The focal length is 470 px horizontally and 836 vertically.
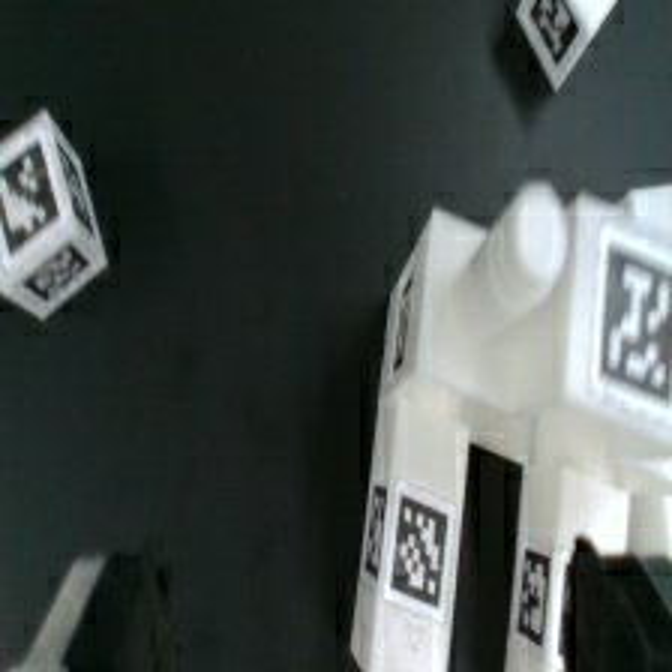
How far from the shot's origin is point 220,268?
21.5 cm

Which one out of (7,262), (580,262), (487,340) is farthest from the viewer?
(7,262)

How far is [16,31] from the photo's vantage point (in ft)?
0.716

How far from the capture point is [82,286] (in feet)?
0.686

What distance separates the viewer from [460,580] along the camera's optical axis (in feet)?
0.688

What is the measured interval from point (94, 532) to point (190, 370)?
54 mm

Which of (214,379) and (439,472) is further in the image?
(214,379)

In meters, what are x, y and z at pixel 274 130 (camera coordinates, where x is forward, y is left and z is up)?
(0.223, 0.031, 0.053)

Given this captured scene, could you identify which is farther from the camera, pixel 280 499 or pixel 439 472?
pixel 280 499

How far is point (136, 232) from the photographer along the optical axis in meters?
0.214

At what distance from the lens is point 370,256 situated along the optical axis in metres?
0.221

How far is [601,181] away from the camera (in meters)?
0.234

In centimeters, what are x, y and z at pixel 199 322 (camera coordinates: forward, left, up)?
(21.2, 6.3, 0.2)

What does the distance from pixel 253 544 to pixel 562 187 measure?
0.174 m

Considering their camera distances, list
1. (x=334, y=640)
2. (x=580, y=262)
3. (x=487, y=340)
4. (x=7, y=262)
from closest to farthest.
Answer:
(x=580, y=262) → (x=487, y=340) → (x=7, y=262) → (x=334, y=640)

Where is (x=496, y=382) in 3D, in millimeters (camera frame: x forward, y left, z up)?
(147, -48, -9)

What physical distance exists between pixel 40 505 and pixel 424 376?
16.4 cm

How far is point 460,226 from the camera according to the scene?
0.496 feet

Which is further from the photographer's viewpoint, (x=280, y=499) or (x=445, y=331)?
(x=280, y=499)

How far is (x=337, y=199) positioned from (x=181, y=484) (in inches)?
3.95

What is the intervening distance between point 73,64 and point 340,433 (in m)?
0.155

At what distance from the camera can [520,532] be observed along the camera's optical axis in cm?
21.3
